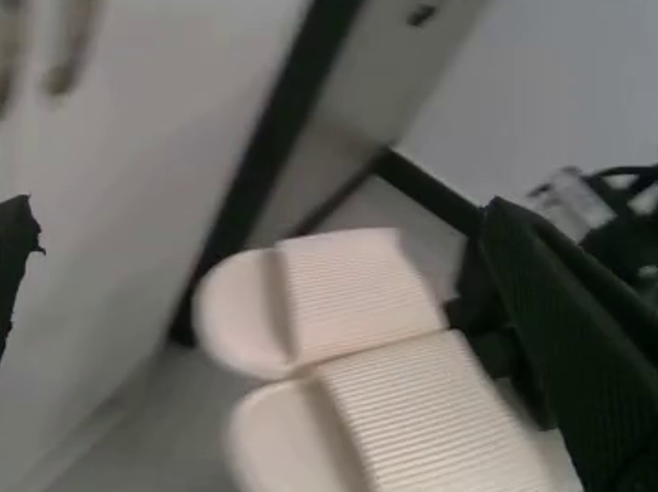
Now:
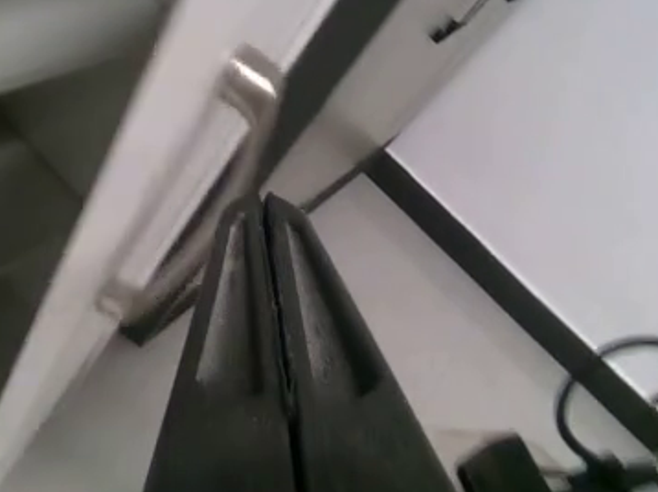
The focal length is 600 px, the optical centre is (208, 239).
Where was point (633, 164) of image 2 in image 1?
[628, 118]
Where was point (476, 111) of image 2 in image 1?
[473, 96]
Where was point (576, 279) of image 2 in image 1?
hidden
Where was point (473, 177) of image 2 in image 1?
[481, 158]
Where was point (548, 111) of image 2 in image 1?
[539, 84]
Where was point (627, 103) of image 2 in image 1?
[610, 63]
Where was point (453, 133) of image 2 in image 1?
[455, 120]
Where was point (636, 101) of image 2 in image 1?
[618, 60]
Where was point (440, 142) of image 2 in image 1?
[444, 131]
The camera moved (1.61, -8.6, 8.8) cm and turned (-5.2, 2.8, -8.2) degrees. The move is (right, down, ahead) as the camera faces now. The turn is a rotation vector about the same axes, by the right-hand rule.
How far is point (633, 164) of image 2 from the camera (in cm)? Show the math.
In image 1: (628, 118)
Lens distortion: too large to triangulate
Depth by eye ≈ 108.1 cm
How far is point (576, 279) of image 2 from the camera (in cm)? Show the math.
In image 1: hidden, so can't triangulate
Depth by eye ≈ 123.2 cm
